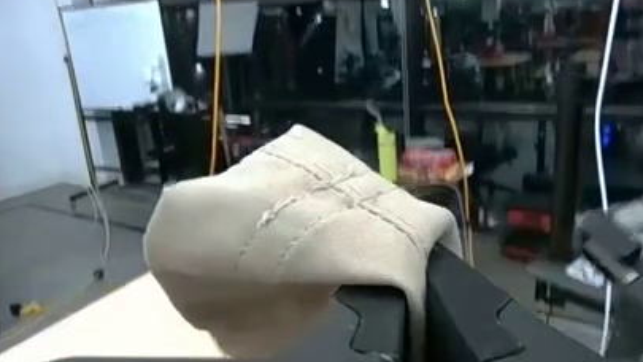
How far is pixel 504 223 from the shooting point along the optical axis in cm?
336.6

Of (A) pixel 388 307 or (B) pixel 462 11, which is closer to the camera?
(A) pixel 388 307

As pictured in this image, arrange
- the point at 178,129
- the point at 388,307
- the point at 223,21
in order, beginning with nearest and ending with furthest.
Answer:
the point at 388,307
the point at 178,129
the point at 223,21

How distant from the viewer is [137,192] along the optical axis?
460.9 cm

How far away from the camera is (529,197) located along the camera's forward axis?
3.343 m

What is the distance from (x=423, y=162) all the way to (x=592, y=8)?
177.6 centimetres

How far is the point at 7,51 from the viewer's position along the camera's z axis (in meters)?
4.192

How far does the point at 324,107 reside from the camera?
3830mm

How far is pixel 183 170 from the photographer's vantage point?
236.0 centimetres

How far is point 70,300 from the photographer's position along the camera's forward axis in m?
3.028

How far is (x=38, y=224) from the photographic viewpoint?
4.290 metres

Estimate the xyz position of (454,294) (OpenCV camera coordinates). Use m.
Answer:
(0.020, 0.017, 0.077)

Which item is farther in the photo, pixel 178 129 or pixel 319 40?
pixel 319 40

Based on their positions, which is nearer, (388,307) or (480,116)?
(388,307)

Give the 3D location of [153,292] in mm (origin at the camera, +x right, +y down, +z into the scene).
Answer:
(-420, 281, 1330)

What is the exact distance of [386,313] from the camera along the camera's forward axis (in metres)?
0.070

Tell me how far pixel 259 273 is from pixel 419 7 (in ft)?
11.680

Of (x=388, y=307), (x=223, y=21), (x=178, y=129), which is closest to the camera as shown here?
(x=388, y=307)

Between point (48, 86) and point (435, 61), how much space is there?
320.8 centimetres

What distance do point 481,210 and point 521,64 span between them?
1.035m

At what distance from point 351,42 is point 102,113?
204.4cm

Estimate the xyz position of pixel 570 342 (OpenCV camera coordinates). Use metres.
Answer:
(0.031, 0.020, 0.061)

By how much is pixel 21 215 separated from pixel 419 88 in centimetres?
350.0
